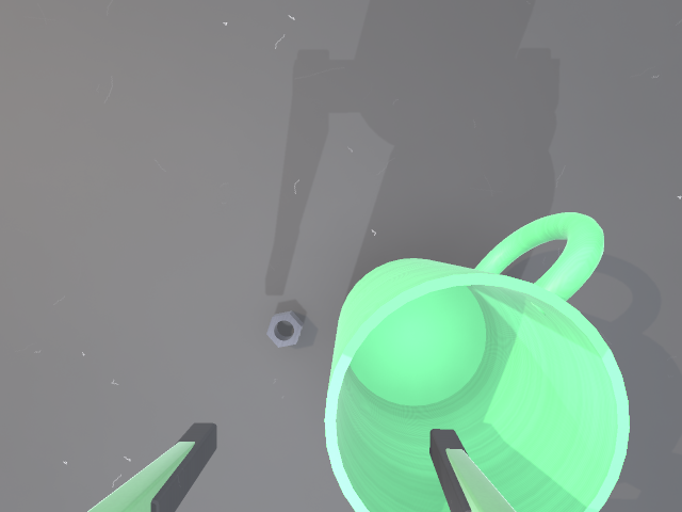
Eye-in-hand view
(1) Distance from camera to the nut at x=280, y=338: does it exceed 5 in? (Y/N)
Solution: Y
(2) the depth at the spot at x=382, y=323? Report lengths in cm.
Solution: I'd estimate 19.7 cm.
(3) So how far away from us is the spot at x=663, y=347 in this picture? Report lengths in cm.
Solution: The depth is 19.8 cm.
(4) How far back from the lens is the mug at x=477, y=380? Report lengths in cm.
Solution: It's about 19.0 cm away.
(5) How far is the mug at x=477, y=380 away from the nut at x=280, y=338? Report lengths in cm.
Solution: Estimated: 10.2 cm.
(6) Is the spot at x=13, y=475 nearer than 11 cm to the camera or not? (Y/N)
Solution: N
